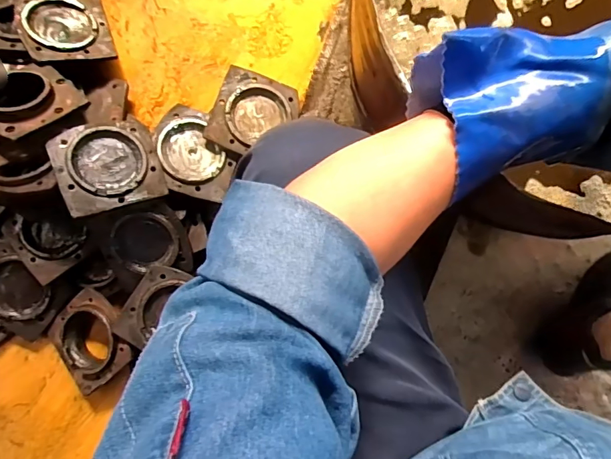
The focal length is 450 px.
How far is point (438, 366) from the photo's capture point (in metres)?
0.398

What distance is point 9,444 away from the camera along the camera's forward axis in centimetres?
116.2

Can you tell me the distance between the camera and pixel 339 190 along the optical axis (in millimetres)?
270

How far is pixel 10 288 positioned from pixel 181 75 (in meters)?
0.616

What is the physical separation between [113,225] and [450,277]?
647 millimetres

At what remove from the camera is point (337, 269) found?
0.252 metres

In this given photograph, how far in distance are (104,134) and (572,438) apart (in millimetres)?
799

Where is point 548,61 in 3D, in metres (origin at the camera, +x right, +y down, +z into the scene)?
(0.160, -0.111, 0.296)

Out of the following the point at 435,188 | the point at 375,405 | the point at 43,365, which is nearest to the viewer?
the point at 435,188

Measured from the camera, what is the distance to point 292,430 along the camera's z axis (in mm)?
181

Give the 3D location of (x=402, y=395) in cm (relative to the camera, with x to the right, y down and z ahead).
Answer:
(7.8, 13.3, 36.0)

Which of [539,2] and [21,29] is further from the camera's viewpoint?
[21,29]

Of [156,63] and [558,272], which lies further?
[156,63]

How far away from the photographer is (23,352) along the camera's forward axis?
1082 mm

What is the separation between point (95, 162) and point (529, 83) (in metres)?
0.726

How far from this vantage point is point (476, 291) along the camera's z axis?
820mm

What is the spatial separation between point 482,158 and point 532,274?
2.005 feet

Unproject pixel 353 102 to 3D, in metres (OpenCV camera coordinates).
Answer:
(0.070, -0.183, 0.646)

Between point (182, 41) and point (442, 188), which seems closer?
point (442, 188)

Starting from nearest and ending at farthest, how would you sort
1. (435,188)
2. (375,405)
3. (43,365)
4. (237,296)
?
(237,296)
(435,188)
(375,405)
(43,365)

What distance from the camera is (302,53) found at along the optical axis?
2.911 feet

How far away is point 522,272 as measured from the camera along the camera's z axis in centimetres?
81.9

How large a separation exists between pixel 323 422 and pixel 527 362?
76.3 centimetres
